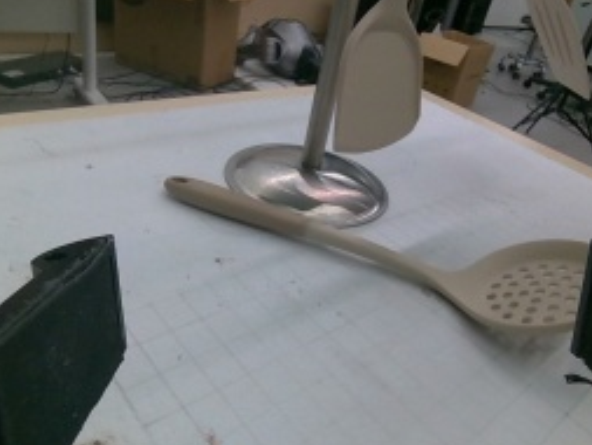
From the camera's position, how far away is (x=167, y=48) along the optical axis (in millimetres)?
2386

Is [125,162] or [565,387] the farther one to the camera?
[125,162]

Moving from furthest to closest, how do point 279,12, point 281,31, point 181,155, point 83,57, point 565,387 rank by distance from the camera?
1. point 279,12
2. point 281,31
3. point 83,57
4. point 181,155
5. point 565,387

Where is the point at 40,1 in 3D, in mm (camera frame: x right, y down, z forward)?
(-893, -774, 1787)

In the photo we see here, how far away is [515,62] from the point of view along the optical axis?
3.54m

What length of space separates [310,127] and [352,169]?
2.80 inches

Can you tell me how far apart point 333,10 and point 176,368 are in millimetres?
285

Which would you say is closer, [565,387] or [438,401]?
[438,401]

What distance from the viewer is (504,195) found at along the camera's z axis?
0.52m

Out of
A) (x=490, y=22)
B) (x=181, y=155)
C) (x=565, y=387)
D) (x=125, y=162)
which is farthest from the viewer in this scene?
(x=490, y=22)

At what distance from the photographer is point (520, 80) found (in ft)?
11.65

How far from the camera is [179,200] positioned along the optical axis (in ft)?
1.31

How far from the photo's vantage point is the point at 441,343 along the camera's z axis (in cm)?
31.7

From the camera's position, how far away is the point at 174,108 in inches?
21.84

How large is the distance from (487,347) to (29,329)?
0.31 m

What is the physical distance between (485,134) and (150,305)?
53.3cm

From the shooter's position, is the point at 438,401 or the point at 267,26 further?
the point at 267,26

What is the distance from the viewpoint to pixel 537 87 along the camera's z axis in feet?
11.46

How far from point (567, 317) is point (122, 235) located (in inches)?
11.51

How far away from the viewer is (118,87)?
2.27 meters

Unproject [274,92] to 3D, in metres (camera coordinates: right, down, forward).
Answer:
(-0.027, -0.167, 0.661)

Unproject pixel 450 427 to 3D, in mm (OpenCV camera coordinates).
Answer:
(81, 108, 264)

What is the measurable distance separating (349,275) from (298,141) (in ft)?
0.73
